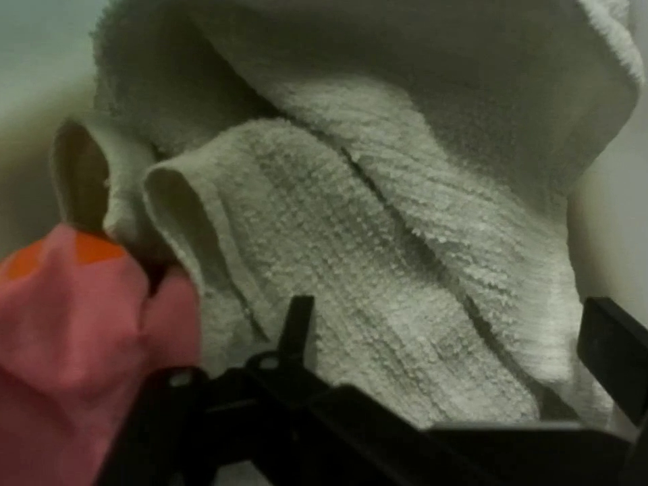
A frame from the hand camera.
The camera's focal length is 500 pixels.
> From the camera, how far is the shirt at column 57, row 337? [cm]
The camera is 13.6 cm from the shirt at column 57, row 337.
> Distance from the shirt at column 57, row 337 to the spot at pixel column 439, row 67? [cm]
About 12.9 cm apart.
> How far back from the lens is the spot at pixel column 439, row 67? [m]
About 0.142 m.
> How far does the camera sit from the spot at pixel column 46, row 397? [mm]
The camera is 136 mm from the spot at pixel column 46, row 397.
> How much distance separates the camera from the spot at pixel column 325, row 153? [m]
About 0.143 m.
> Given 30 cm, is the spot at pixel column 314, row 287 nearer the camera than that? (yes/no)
yes
